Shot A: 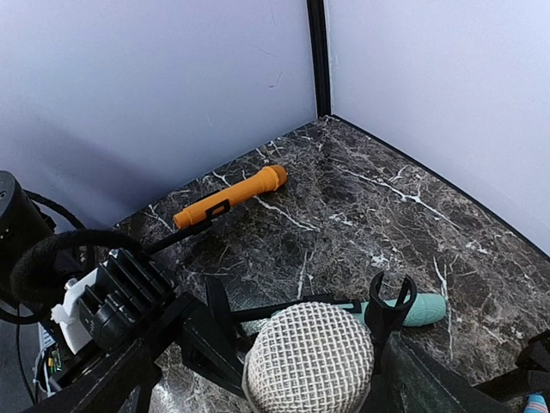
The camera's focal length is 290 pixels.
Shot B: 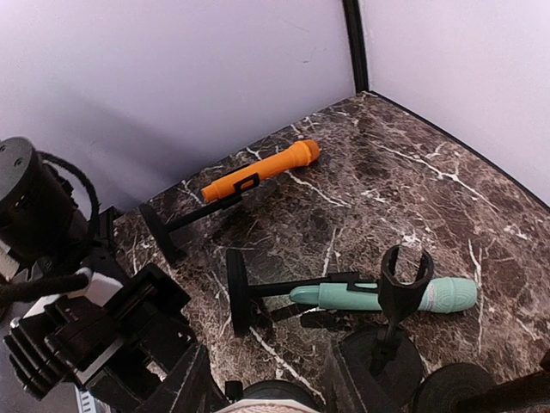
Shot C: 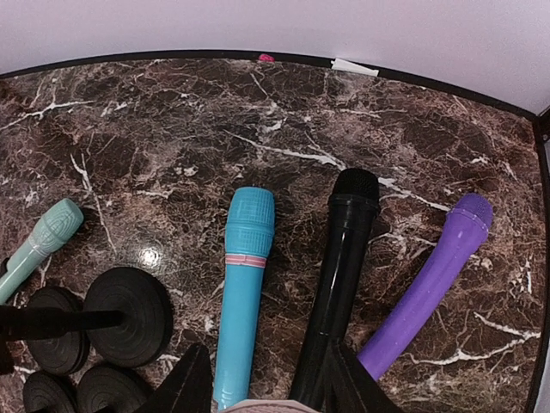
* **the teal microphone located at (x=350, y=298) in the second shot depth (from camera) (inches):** 12.6
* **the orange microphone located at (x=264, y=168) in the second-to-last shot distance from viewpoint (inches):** 19.9
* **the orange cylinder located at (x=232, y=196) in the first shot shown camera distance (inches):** 20.2
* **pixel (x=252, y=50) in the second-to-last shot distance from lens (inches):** 22.6
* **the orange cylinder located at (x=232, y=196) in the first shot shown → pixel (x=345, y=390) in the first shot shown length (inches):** 17.8
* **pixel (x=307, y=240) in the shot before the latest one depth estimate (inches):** 17.7
